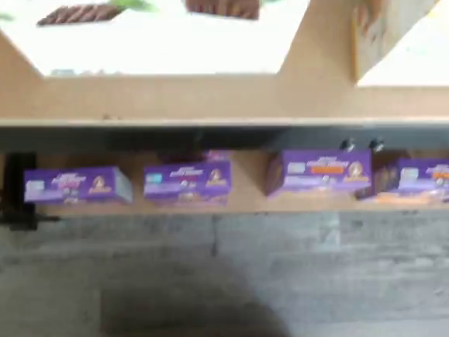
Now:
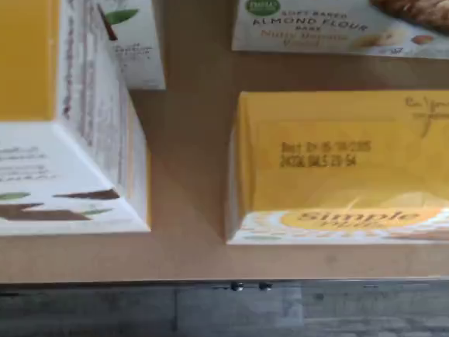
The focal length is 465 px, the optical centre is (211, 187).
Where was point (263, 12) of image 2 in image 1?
out of view
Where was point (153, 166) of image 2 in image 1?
hidden
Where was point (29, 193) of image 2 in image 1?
out of view
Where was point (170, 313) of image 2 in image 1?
[210, 238]
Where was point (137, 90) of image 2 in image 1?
out of view
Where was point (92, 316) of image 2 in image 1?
[134, 241]
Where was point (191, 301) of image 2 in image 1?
[231, 228]
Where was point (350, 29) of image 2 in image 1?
out of view
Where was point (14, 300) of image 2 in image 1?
[57, 225]
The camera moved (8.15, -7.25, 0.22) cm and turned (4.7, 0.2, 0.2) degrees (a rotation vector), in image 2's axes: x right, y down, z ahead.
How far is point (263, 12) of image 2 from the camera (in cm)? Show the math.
In image 1: out of view, so can't triangulate
Depth by eye ≈ 27.1 cm
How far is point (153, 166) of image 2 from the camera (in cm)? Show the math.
In image 1: hidden, so can't triangulate
Depth by eye ≈ 30.0 cm
